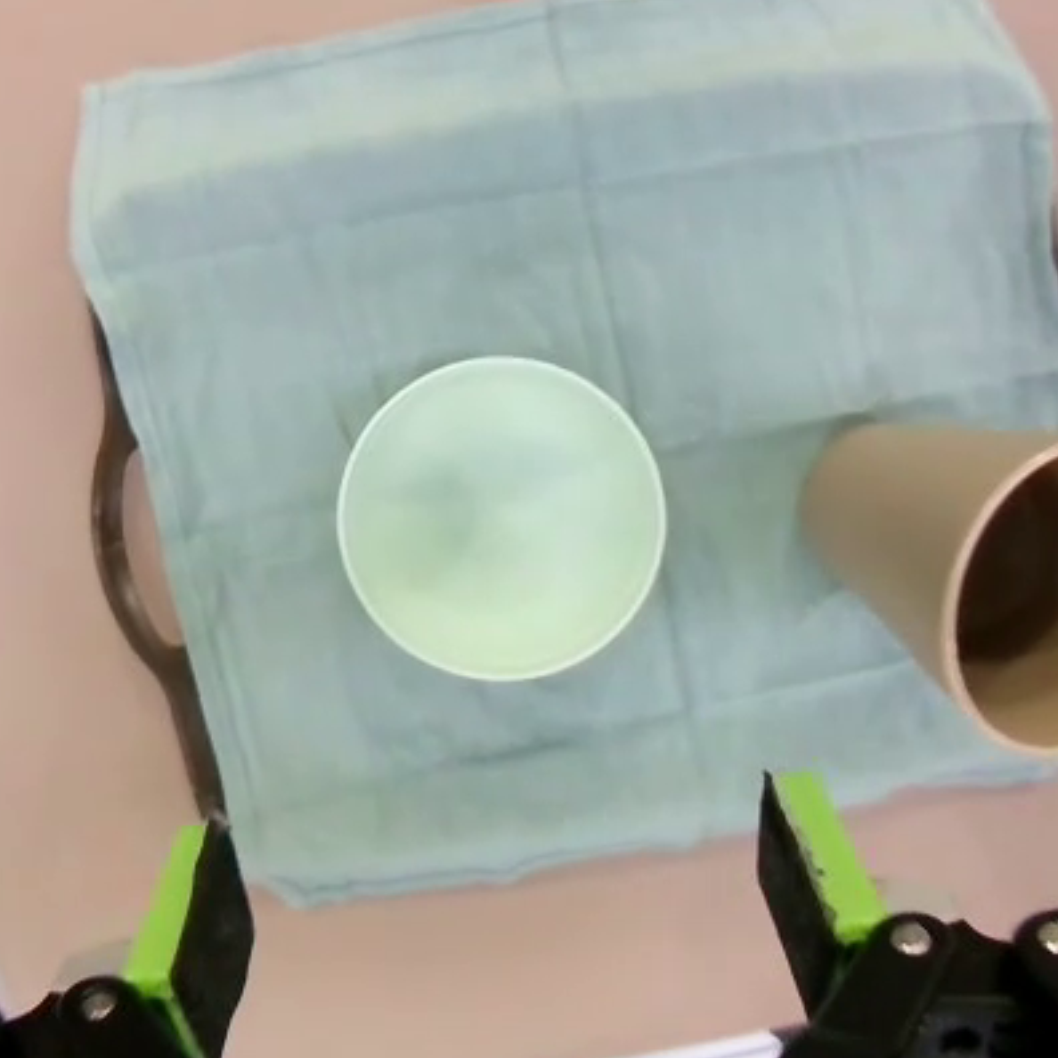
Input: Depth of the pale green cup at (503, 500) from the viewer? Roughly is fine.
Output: 36 centimeters
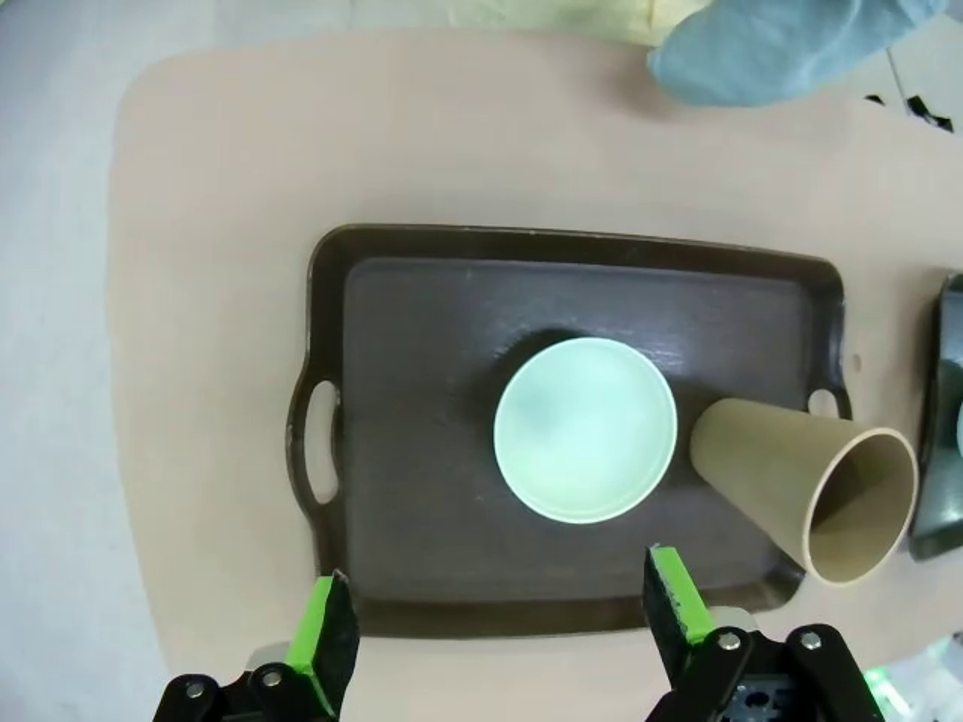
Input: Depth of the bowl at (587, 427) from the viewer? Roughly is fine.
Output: 36 centimeters
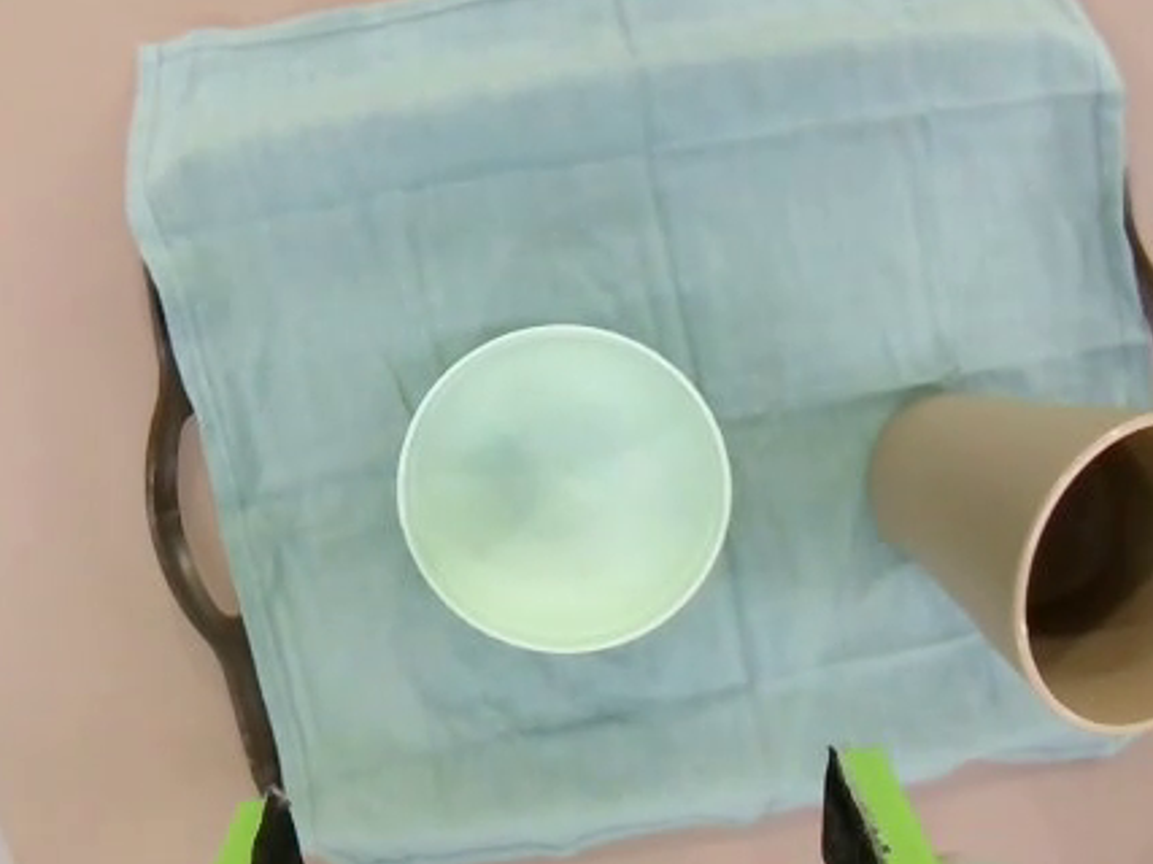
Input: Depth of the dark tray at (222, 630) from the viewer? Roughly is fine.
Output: 38 centimeters
